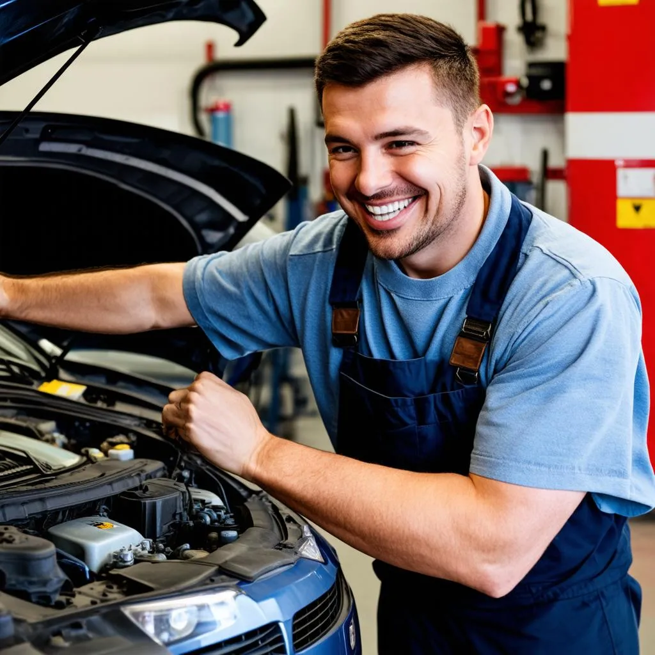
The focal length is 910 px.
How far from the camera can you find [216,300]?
6.02 ft

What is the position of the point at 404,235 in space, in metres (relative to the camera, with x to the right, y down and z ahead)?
(0.13, -0.15, 1.50)

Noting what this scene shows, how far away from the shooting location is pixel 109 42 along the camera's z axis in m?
5.91

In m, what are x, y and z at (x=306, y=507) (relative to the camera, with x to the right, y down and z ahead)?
(-0.03, 0.29, 1.44)

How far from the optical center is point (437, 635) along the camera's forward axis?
5.32 ft

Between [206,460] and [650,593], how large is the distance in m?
1.78

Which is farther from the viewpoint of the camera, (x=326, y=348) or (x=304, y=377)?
(x=304, y=377)

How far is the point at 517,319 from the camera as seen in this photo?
142 centimetres

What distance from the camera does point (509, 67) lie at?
206 inches

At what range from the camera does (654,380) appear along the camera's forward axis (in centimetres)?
343

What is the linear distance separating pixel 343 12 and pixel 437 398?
4622 millimetres

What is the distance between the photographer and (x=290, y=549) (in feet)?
5.36

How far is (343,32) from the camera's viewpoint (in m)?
1.55

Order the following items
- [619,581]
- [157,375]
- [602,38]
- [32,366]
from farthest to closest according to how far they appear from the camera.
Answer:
[157,375]
[602,38]
[32,366]
[619,581]

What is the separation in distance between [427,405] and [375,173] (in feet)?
1.27

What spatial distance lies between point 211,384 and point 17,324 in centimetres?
125

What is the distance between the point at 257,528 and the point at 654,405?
2204mm

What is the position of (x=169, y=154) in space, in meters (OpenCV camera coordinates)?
(-0.39, -0.43, 2.24)

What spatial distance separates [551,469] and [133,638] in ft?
2.07

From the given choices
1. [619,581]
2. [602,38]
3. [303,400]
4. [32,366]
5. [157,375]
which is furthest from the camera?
[303,400]

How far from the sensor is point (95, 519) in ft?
5.42

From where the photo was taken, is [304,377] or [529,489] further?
[304,377]

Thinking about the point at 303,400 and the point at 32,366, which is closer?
the point at 32,366
